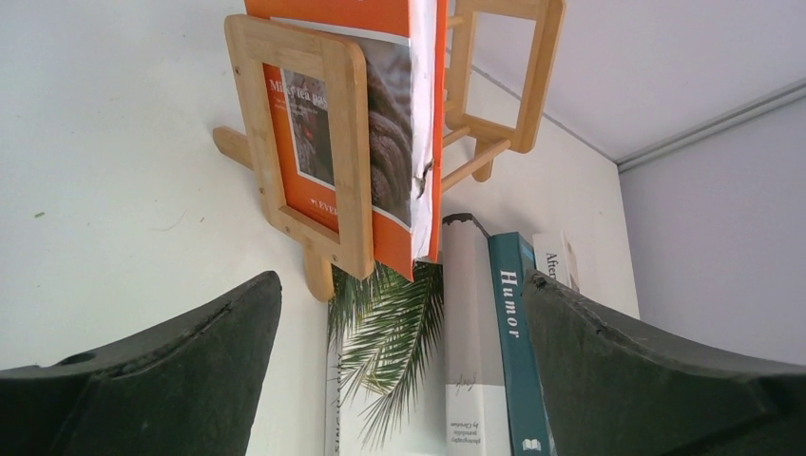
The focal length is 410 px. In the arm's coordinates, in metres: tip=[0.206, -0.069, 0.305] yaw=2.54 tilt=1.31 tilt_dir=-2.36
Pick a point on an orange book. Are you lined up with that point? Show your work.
Orange book: at (395, 28)
Going straight down, the gripper lands at: (221, 345)
Error right in the image: about 0.016 m
Error up in the image: about 0.157 m
Image right, in the arm's axes = (cos(yaw), sin(yaw)) = (cos(2.54), sin(2.54)) = (-0.824, 0.566)
Image up, in the arm's axes = (-sin(yaw), cos(yaw)) = (-0.566, -0.824)
Move = error right * image right + error up * image up = 0.016 * (-0.824, 0.566) + 0.157 * (-0.566, -0.824) = (-0.102, -0.120) m
Goal = tip + move = (0.206, -0.069) + (-0.102, -0.120) = (0.104, -0.189) m
Distance to move = sqrt((-0.102)^2 + (-0.120)^2) = 0.157 m
Lined up (within 0.02 m)? 0.157 >= 0.02, so no
